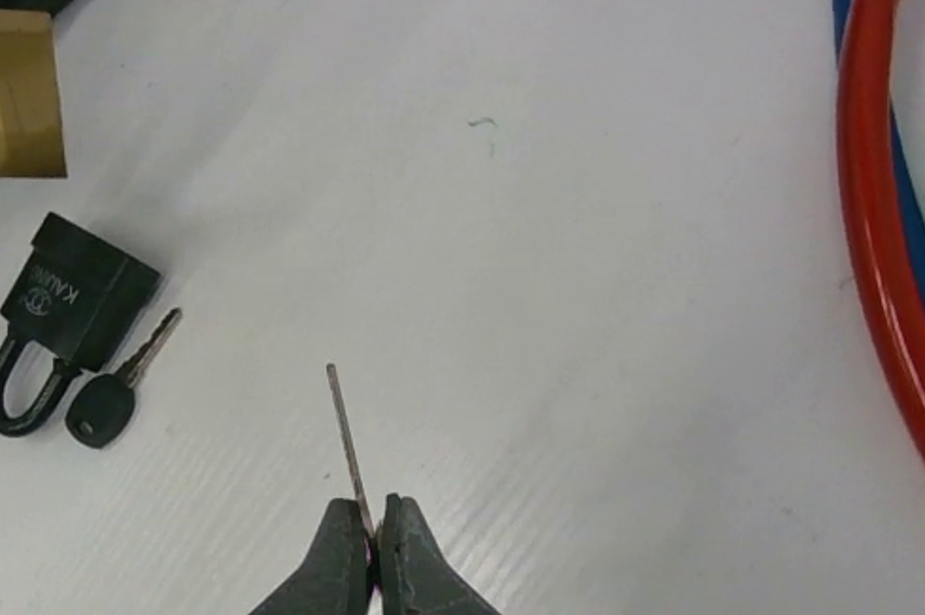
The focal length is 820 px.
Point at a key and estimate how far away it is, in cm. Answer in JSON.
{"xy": [99, 417], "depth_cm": 30.9}
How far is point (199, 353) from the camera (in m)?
0.31
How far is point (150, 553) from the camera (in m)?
0.29
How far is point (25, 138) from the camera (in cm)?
26.5
